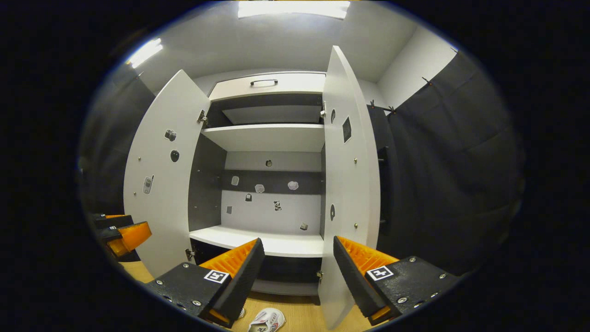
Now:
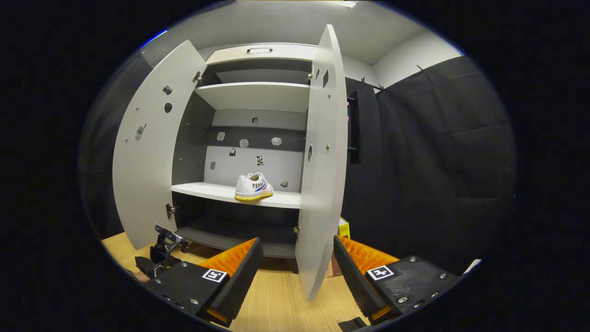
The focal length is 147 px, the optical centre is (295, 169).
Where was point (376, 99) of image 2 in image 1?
[388, 122]
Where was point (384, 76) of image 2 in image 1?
[391, 95]
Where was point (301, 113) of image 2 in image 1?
[317, 153]
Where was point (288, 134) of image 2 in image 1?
[304, 177]
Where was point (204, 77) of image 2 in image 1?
[209, 116]
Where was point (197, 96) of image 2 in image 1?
[205, 138]
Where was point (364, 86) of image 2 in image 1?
[374, 109]
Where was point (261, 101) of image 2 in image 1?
[273, 143]
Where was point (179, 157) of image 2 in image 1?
[193, 206]
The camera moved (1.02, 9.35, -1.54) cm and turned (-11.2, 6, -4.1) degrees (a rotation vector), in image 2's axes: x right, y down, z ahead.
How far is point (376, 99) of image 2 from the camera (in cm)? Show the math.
Match in image 1: (388, 122)
Lens distortion: too large to triangulate
Estimated depth ≈ 88.9 cm
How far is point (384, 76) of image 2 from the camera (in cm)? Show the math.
Match in image 1: (391, 95)
Lens distortion: too large to triangulate
Estimated depth ≈ 120.1 cm
